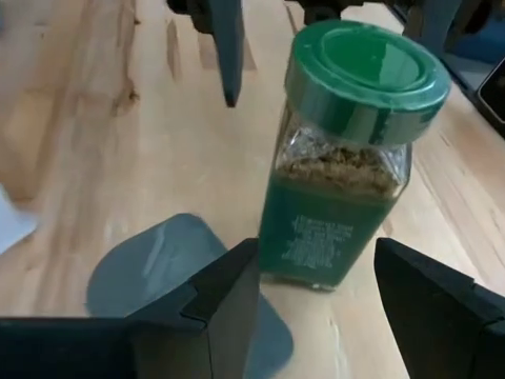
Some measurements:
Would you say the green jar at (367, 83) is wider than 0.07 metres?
No.
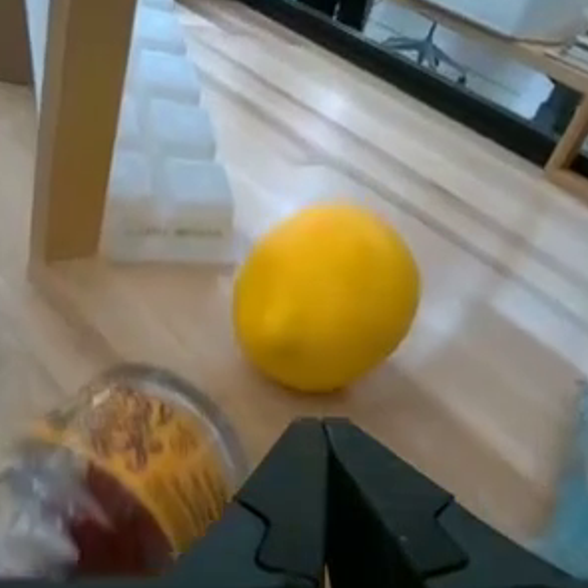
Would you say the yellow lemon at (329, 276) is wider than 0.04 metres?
Yes.
